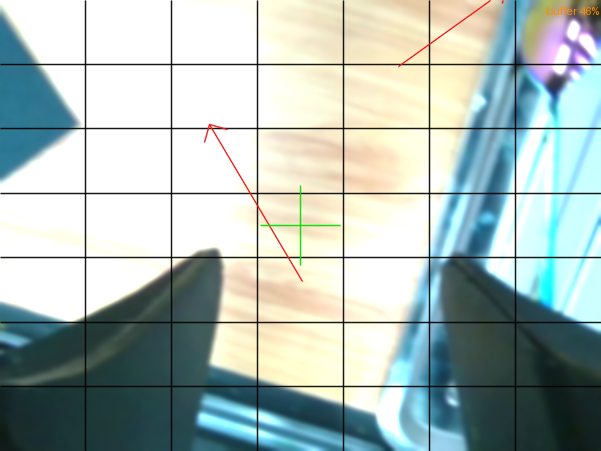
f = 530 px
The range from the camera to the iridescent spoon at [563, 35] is 25.6 cm.
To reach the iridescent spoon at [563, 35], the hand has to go right.
